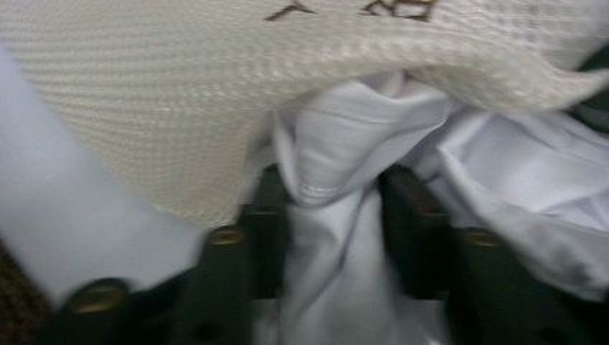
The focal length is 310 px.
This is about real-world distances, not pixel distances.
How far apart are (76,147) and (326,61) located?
0.16 meters

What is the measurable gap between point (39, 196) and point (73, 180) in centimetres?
1.9

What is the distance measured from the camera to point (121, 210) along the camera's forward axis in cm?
16.3

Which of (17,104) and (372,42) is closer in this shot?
(372,42)

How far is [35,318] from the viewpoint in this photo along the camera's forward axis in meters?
0.14

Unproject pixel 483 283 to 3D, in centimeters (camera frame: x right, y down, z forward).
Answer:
(3.1, 1.9, 5.3)

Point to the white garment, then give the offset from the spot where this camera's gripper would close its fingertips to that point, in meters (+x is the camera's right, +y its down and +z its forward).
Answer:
(326, 216), offset (-0.004, 0.005, -0.028)

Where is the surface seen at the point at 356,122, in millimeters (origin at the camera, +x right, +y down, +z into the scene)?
(13, -12, 77)

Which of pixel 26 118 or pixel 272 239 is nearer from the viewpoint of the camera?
pixel 272 239

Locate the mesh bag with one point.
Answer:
[178,94]

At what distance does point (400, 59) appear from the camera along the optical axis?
0.07 metres

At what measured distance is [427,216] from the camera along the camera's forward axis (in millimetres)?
69

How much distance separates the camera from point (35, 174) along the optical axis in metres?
0.16

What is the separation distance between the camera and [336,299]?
0.08m

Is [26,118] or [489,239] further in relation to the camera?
[26,118]

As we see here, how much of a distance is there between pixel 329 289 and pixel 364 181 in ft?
0.10

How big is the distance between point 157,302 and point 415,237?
0.182 feet

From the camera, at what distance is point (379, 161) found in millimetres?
89

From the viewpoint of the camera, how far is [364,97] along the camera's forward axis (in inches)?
2.91
